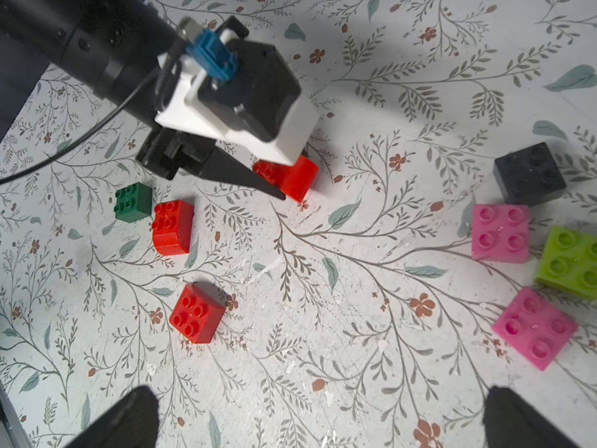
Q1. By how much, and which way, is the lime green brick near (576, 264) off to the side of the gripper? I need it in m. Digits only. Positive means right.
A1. 0.142

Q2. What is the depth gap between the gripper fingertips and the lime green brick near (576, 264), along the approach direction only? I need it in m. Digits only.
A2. 0.099

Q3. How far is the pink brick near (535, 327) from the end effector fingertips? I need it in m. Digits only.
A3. 0.154

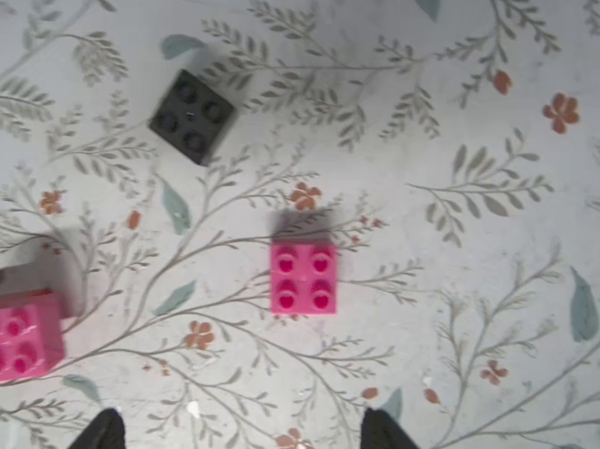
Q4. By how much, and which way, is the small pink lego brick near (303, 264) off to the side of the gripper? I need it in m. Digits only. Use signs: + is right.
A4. 0.026

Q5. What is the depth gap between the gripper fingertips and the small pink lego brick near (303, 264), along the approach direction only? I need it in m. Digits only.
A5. 0.092

